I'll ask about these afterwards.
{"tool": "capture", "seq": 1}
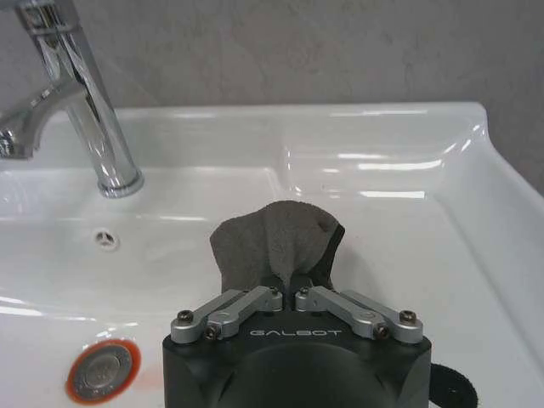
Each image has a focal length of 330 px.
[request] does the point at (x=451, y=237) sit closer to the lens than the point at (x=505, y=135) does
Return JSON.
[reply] {"result": true}
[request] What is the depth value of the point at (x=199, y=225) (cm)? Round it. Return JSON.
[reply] {"result_cm": 34}
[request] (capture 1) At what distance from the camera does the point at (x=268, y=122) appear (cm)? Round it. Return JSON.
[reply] {"result_cm": 38}
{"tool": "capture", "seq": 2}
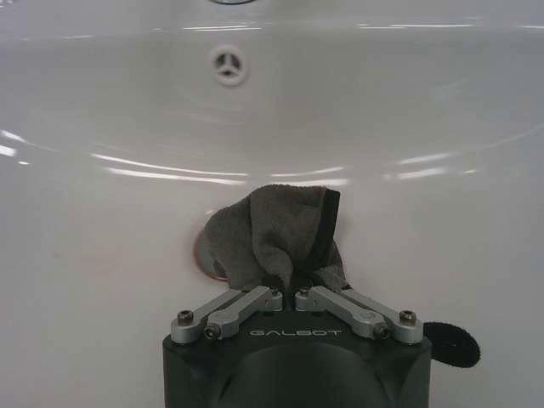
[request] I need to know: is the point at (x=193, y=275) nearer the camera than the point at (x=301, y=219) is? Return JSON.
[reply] {"result": false}
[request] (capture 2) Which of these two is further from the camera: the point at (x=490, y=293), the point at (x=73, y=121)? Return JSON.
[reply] {"result": "point at (x=73, y=121)"}
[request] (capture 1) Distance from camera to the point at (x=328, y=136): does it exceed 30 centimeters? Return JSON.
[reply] {"result": true}
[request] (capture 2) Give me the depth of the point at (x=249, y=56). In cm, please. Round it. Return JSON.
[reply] {"result_cm": 23}
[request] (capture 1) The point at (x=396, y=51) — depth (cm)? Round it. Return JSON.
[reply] {"result_cm": 35}
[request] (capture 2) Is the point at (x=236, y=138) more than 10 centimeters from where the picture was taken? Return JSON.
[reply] {"result": true}
